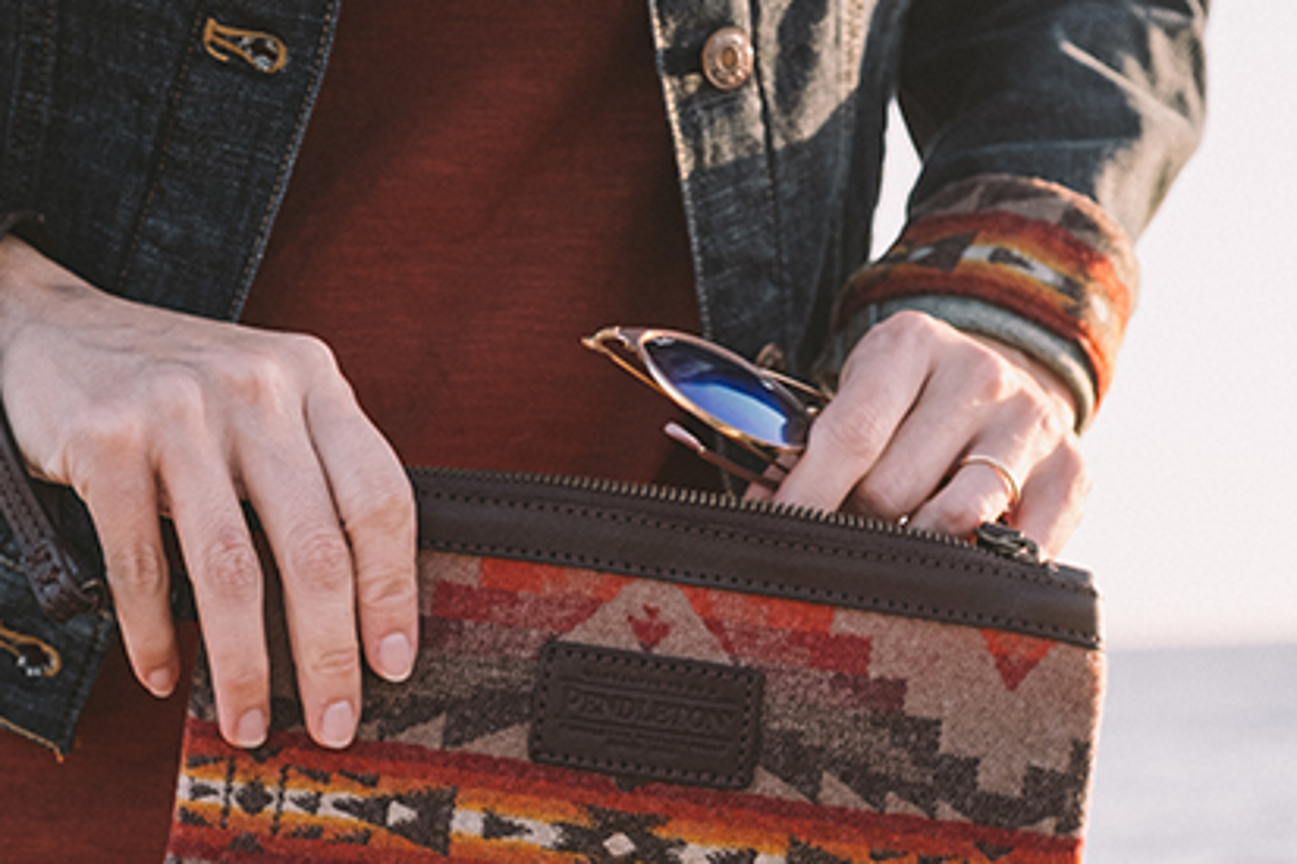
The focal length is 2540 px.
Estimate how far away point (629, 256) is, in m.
0.73
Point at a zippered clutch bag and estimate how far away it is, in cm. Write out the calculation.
Location: (670, 821)
Edge pixels: (171, 859), (1085, 793)
Span in pixels = √((1085 − 171)² + (859 − 793)²) = 916 px
True span ≈ 22.2 cm
Depth = focal length × true span / span in pixels = 2540 × 22.2 / 916 = 61.6 cm
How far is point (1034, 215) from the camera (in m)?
0.74
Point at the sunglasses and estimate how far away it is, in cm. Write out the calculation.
Location: (717, 400)
Edge pixels: (601, 331), (802, 450)
Span in pixels = √((802 − 601)² + (450 − 331)²) = 234 px
True span ≈ 6.1 cm
Depth = focal length × true span / span in pixels = 2540 × 6.1 / 234 = 66.2 cm
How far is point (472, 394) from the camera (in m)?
0.70
